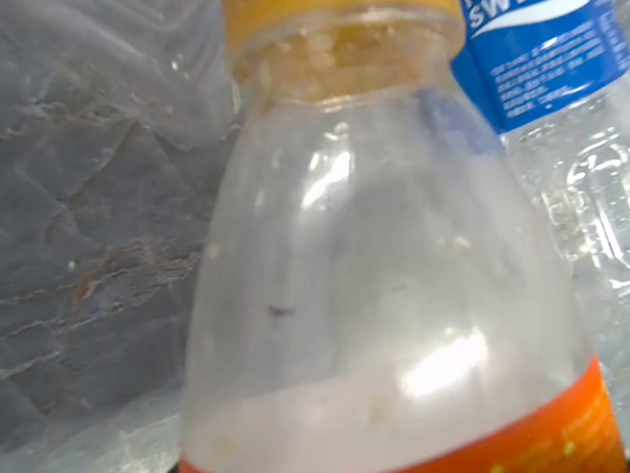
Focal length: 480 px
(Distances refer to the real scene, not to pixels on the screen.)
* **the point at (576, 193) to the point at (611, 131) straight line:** 2.2 centimeters
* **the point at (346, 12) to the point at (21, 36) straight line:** 13.5 centimeters
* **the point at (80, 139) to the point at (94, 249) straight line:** 3.3 centimeters
